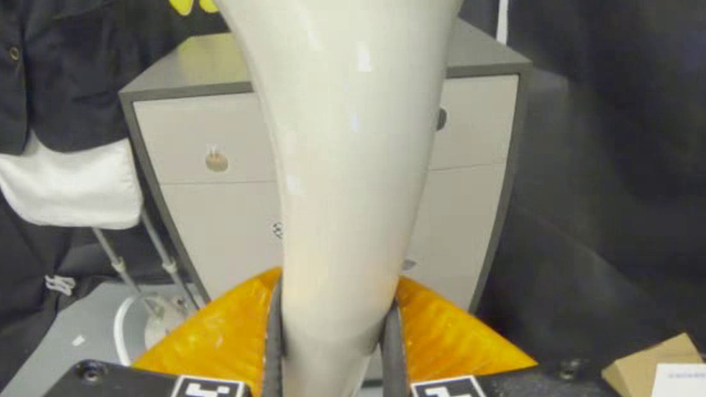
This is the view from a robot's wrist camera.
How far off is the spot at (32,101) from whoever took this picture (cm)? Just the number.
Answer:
50.4
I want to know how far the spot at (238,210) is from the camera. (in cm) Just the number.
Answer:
59.3
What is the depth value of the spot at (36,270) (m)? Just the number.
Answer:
1.360
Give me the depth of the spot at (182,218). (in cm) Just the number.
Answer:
59.9
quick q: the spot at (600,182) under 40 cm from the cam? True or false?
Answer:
False
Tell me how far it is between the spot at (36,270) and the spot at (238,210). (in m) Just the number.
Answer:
1.454
